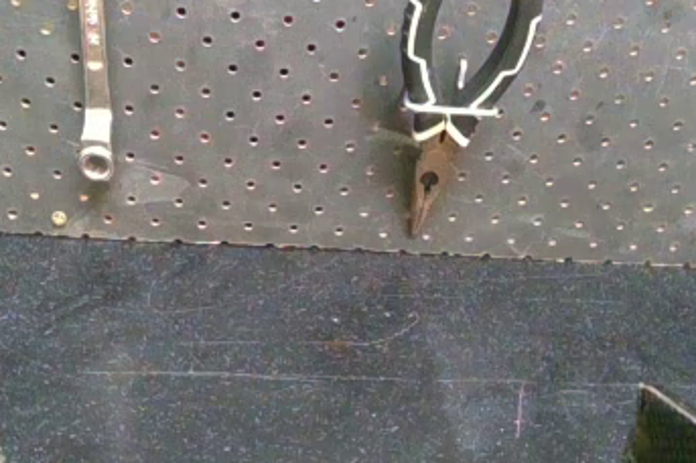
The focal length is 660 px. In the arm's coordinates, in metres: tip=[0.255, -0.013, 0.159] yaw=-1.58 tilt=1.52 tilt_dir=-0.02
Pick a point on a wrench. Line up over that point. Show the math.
Wrench: at (90, 139)
Going straight down, the gripper lands: below the picture
Gap right in the picture ~ -0.112 m
Gap up in the picture ~ 0.229 m
Picture right, in the arm's axes = (cos(yaw), sin(yaw)) = (cos(-1.58), sin(-1.58)) = (-0.009, -1.000)
Picture up, in the arm's axes = (-sin(yaw), cos(yaw)) = (1.000, -0.009)
Move = gap right * picture right + gap up * picture up = -0.112 * (-0.009, -1.000) + 0.229 * (1.000, -0.009) = (0.230, 0.110) m
Goal = tip + move = (0.255, -0.013) + (0.230, 0.110) = (0.485, 0.097) m
Length of the move = sqrt(0.230**2 + 0.110**2) = 0.255 m
Lined up before moving (within 0.02 m)? 0.255 >= 0.02, so no
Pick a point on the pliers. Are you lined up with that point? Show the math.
Pliers: at (445, 116)
Going straight down, the gripper lands: below the picture
Gap right in the picture ~ 0.061 m
Gap up in the picture ~ 0.228 m
Picture right, in the arm's axes = (cos(yaw), sin(yaw)) = (cos(-1.58), sin(-1.58)) = (-0.009, -1.000)
Picture up, in the arm's axes = (-sin(yaw), cos(yaw)) = (1.000, -0.009)
Move = gap right * picture right + gap up * picture up = 0.061 * (-0.009, -1.000) + 0.228 * (1.000, -0.009) = (0.227, -0.063) m
Goal = tip + move = (0.255, -0.013) + (0.227, -0.063) = (0.482, -0.076) m
Length of the move = sqrt(0.227**2 + (-0.063)**2) = 0.236 m
Lined up (within 0.02 m)? 0.236 >= 0.02, so no
